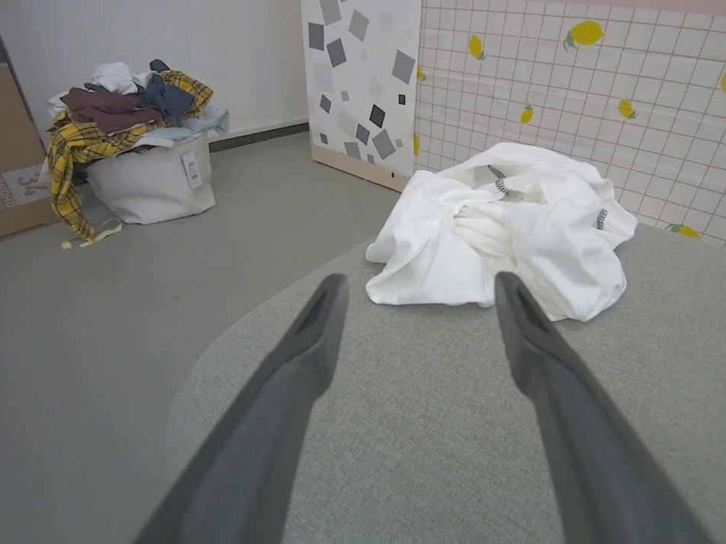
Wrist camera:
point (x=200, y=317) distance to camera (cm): 92.8
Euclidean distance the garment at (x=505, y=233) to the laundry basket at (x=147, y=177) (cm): 119.0
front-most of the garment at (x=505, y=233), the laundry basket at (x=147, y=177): garment
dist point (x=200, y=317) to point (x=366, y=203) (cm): 69.0
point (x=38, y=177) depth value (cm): 121.6
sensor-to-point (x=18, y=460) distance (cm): 66.2
